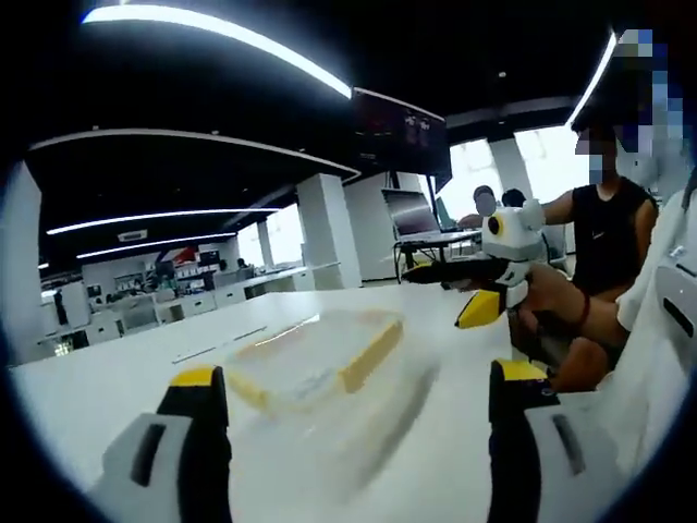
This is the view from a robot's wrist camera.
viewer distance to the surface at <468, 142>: 3.921 meters
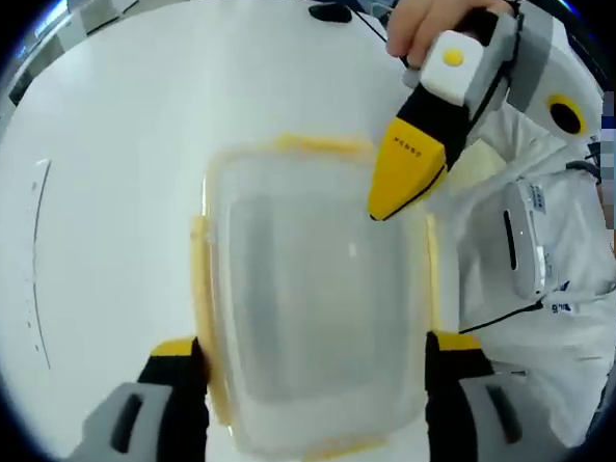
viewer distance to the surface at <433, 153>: 0.075 meters
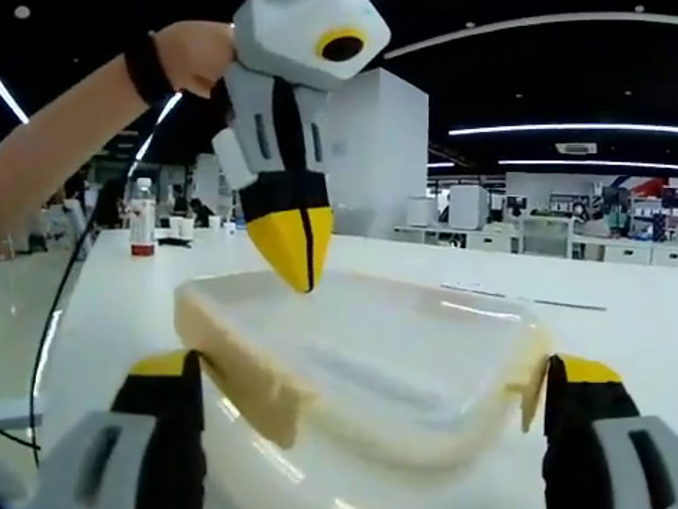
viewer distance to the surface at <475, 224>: 2.485 meters
